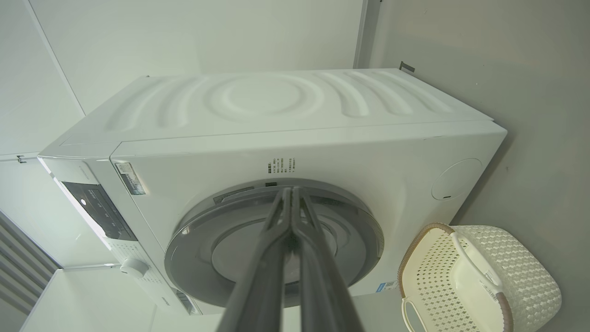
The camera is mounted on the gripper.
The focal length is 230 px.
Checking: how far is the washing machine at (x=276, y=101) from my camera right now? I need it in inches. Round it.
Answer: 19in
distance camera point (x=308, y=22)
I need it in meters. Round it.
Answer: 0.79m
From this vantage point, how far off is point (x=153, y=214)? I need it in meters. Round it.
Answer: 0.40m
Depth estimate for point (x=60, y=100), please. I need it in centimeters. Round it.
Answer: 79cm
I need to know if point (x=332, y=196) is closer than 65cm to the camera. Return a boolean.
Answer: true
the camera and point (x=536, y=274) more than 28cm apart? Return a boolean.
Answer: true
